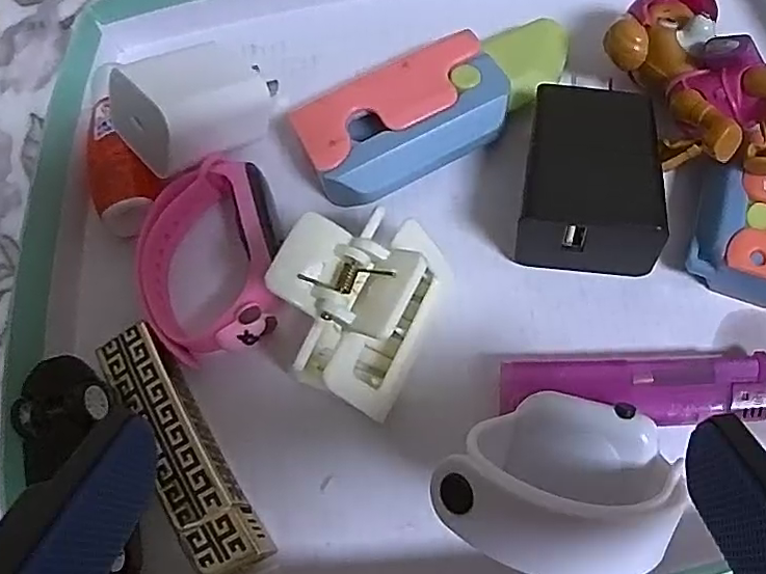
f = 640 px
Prompt: To guide a person at the camera from the pink watch at 195,254 to the black charger at 592,179, do I say go right or left?
Response: right

Prompt: With scissors working down from the picture's top, which of the gold patterned bar at 182,468 or the black charger at 592,179 do they reach first?
Response: the black charger

Prompt: To find the gold patterned bar at 182,468 in a copy of this photo flipped top-to-bottom, should you look on the right or left?
Response: left

Prompt: If the arm picks up objects in order from the left of the image to the right, which does it grab first, the pink watch at 195,254 or the black charger at 592,179?
Response: the pink watch

Prompt: To reach the purple lighter at 632,384 starting at the gold patterned bar at 182,468, which would be the wrong way to move in the image, right or left?
Response: left

Prompt: Looking at a transparency of this image from its reverse side, is the purple lighter at 632,384 to the left or right?
Response: left

